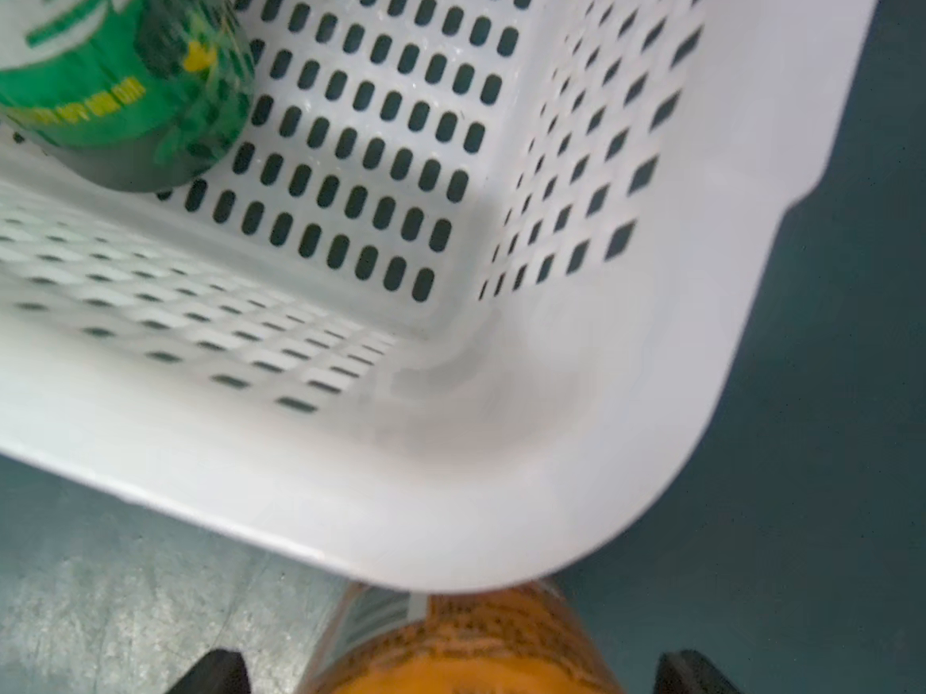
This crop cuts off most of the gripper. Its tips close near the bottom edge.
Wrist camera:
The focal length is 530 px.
In this image, how far are the gripper's fingertips from the white basket at (x=407, y=525)? Use inches. Roughly is fine. Answer in JSON. Answer: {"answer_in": 2}
